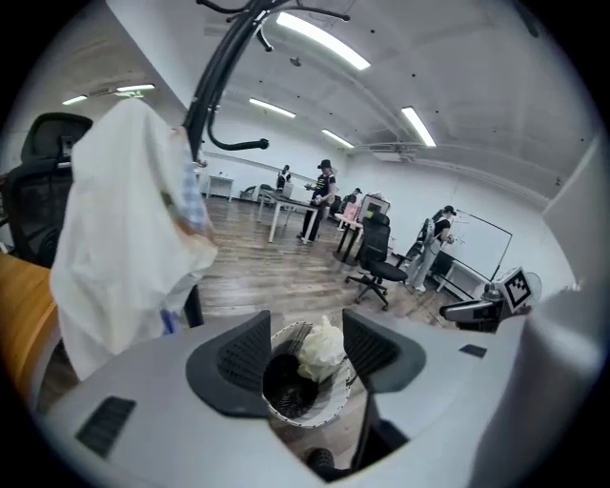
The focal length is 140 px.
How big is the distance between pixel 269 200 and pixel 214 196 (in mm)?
1900

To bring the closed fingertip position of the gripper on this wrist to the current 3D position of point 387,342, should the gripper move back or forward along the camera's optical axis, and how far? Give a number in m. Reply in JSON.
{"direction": "back", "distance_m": 0.054}

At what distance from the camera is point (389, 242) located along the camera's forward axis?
12.448 ft

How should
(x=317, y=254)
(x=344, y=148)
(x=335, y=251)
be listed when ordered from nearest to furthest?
(x=317, y=254), (x=335, y=251), (x=344, y=148)

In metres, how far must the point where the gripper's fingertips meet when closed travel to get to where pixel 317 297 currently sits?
1.424

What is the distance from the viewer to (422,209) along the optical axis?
10.169ft

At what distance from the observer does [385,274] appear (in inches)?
54.64

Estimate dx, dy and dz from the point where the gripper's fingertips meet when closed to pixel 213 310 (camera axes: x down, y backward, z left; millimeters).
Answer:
(456, -816, 700)

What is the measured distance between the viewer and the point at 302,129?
13.921 ft

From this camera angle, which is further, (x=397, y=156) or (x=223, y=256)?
(x=397, y=156)

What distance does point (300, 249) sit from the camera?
2.460 meters

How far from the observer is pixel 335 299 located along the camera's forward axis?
147.9cm

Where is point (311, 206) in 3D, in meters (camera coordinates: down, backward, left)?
(-0.655, -2.470, -0.125)

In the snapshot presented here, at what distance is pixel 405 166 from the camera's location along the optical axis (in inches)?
138.89

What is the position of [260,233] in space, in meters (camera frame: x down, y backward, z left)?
(-0.196, -2.606, 0.811)

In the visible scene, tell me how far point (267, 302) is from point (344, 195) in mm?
5536

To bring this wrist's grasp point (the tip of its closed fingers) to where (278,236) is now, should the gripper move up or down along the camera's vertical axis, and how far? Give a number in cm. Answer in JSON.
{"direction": "up", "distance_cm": 18.1}

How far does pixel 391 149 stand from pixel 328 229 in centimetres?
308.7

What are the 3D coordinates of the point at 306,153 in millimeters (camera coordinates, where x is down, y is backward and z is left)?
(-3291, -4752, -85)

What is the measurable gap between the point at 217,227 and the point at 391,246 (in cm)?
429.5

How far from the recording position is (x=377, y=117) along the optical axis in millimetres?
2707

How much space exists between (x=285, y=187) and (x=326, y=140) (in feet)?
12.922

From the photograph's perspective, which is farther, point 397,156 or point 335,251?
point 397,156

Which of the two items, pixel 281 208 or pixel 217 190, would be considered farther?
pixel 281 208

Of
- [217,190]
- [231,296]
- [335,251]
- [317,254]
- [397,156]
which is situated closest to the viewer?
[231,296]

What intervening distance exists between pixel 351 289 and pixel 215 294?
59.75 inches

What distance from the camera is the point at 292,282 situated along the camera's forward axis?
1.556 metres
